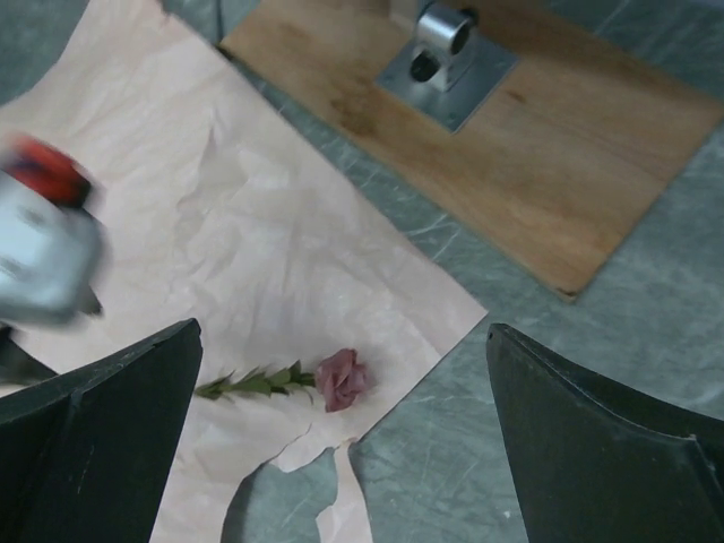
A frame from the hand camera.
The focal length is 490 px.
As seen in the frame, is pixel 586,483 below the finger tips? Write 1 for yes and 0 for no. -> 1.
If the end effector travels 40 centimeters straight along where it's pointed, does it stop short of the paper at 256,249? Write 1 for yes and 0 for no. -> 0
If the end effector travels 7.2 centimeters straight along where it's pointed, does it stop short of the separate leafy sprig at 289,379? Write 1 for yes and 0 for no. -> 1
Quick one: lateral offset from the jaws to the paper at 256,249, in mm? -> 92 millimeters to the left or so.
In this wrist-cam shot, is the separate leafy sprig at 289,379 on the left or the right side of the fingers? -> Left, I think.
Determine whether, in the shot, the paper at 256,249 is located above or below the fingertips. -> In the shot, the paper at 256,249 is above the fingertips.
